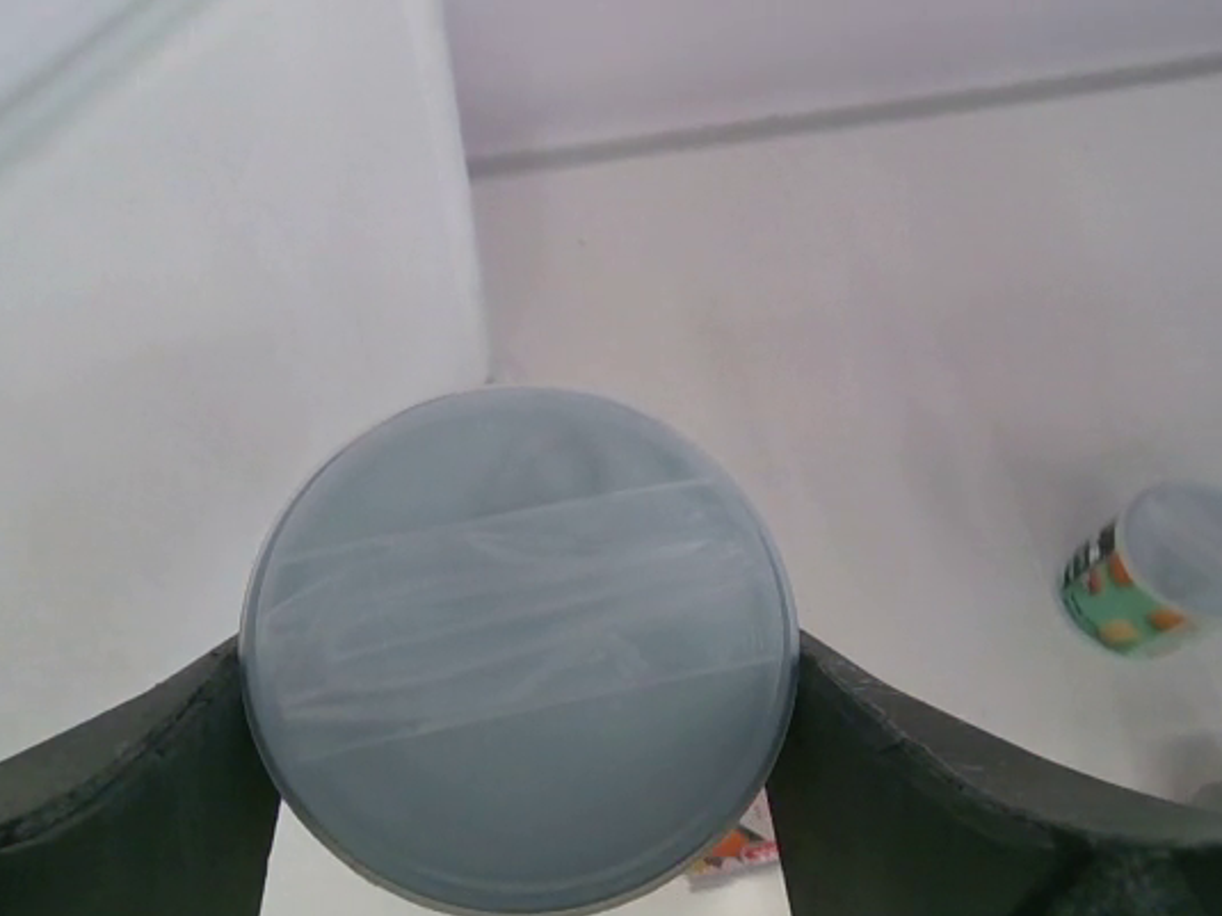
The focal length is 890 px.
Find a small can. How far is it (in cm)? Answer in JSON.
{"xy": [1172, 567], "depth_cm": 39.6}
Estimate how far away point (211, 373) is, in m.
0.30
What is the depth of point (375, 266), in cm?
34.7
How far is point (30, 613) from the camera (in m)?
0.28
